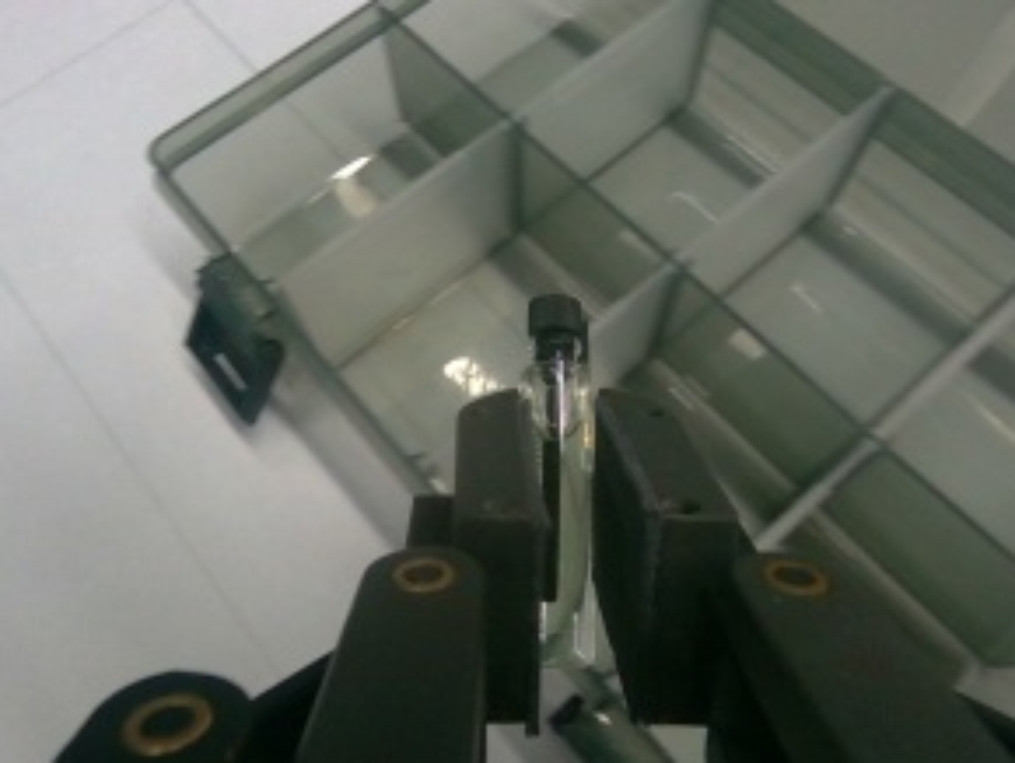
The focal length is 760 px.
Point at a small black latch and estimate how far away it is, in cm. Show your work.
Pixel: (232, 341)
Opposite edges: (198, 278), (272, 388)
Span in pixels = √((272 − 198)² + (388 − 278)²) = 133 px
Real span ≈ 2.9 cm
Depth = focal length × real span ÷ span in pixels = 760 × 2.9 ÷ 133 = 16.6 cm
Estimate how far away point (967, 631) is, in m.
0.148
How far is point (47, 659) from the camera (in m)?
0.167
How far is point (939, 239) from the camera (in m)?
0.189
